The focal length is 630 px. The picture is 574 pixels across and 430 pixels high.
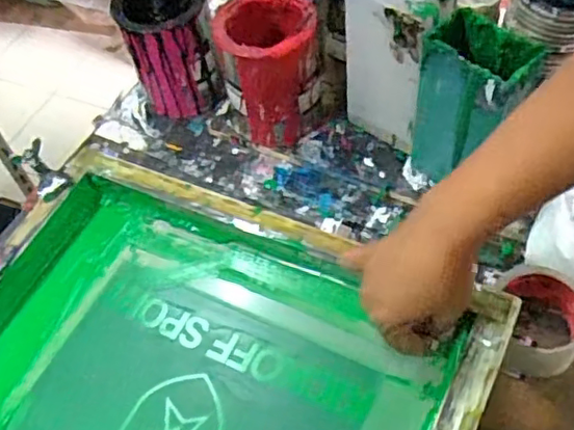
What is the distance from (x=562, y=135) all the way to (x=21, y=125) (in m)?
2.09

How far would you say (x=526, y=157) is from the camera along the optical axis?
39.3cm

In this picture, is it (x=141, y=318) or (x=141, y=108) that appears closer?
(x=141, y=318)

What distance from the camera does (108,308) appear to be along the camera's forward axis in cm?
65.1

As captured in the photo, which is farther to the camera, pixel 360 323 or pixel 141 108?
pixel 141 108

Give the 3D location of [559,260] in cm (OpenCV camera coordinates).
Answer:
(26.9, 4.5, 61.2)

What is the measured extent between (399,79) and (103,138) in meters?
0.39

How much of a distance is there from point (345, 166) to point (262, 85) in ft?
0.44

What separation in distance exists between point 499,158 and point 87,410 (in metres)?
0.43

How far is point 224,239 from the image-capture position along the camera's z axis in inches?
26.21

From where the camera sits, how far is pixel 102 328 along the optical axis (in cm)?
64.0

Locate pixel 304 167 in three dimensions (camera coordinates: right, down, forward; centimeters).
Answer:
(2.0, -5.5, 73.8)

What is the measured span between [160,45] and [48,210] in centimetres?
23.0

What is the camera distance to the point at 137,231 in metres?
0.70

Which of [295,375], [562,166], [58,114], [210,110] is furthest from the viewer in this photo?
[58,114]

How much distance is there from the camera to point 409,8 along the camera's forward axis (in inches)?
22.45

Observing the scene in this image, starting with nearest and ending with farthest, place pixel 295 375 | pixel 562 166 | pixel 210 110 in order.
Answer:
pixel 562 166
pixel 295 375
pixel 210 110

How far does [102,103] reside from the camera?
7.184ft

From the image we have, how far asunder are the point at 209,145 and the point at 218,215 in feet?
0.53

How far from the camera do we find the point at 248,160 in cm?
76.2

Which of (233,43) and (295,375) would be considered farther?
(233,43)

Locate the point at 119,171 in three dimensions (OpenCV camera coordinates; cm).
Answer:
(-18.6, -4.8, 70.3)

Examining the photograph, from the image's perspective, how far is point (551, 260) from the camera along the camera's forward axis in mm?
616
